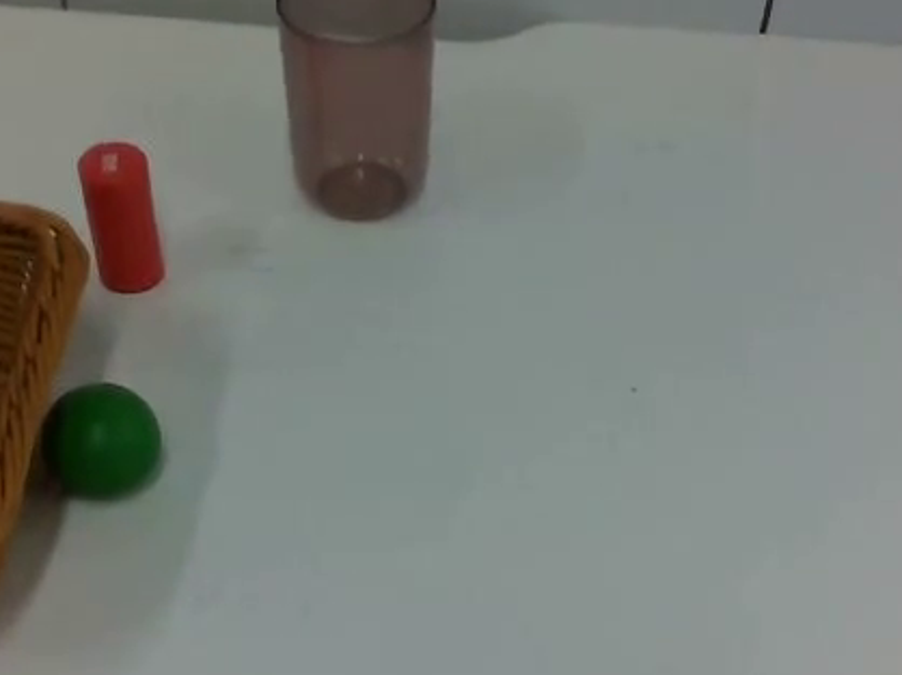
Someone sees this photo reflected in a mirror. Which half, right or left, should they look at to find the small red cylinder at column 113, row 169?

right

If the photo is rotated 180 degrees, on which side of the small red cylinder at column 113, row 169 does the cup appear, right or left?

left

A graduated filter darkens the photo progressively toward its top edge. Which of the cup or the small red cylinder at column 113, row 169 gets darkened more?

the cup

